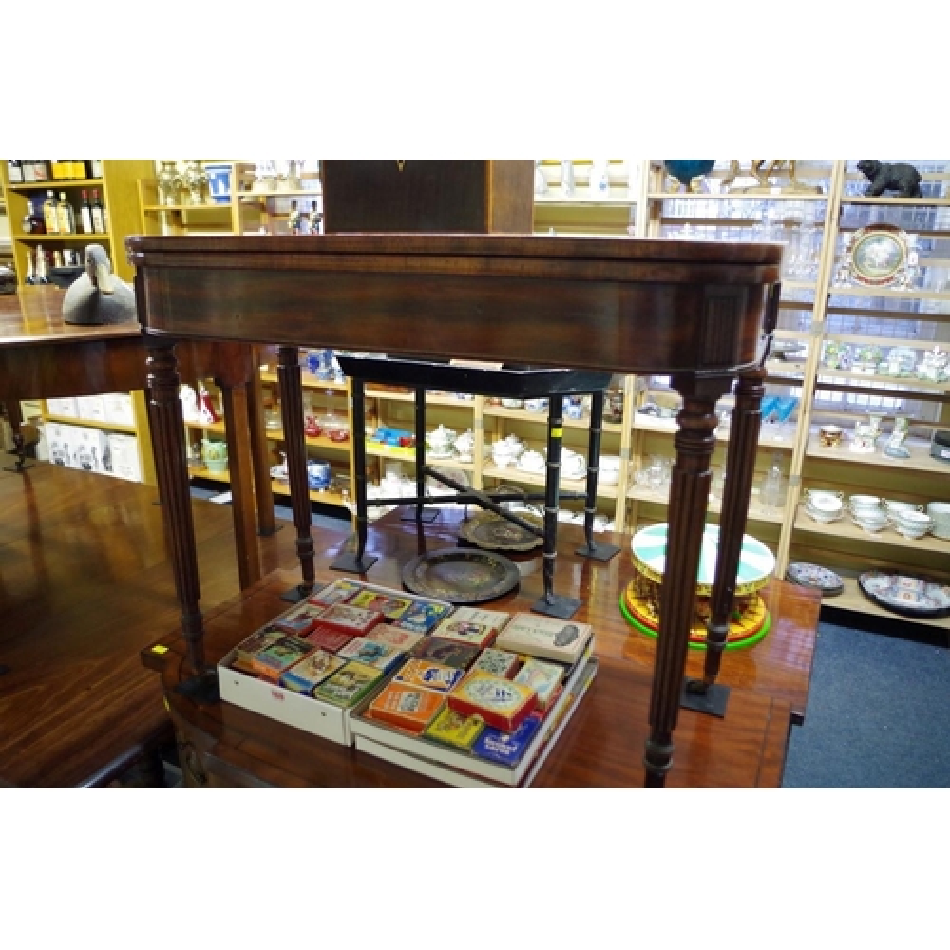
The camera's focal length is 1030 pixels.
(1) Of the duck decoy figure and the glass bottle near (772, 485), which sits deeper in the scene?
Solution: glass bottle
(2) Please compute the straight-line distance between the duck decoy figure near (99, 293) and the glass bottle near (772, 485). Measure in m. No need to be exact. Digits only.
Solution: 2.3
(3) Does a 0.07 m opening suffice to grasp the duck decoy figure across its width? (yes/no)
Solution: no
